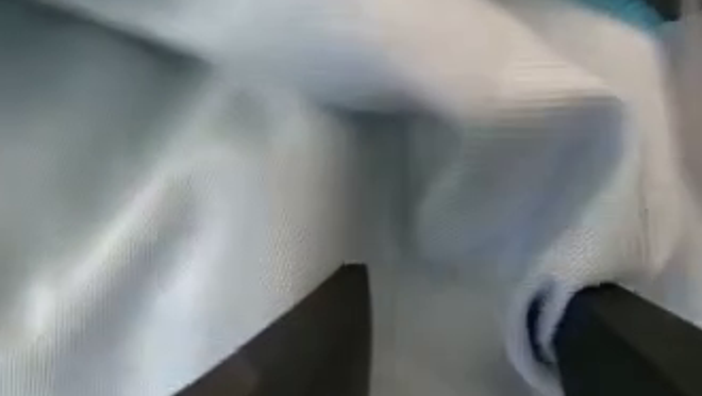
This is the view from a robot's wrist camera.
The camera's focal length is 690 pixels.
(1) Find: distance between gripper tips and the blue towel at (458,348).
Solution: 0.009 metres
